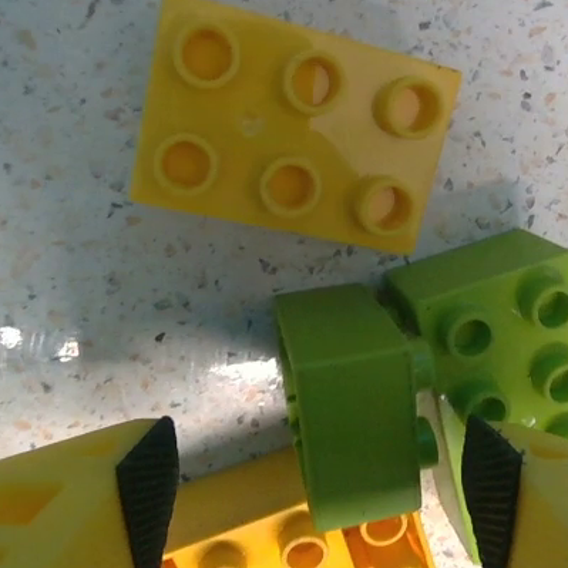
How far vertically does the lime green brick at (349, 403) sit from the gripper's forward line, in the gripper's own frame in centimeters? Reply in plain English. Looking through the wrist camera, the vertical separation between the gripper's forward line and the lime green brick at (349, 403) is 1 cm up.
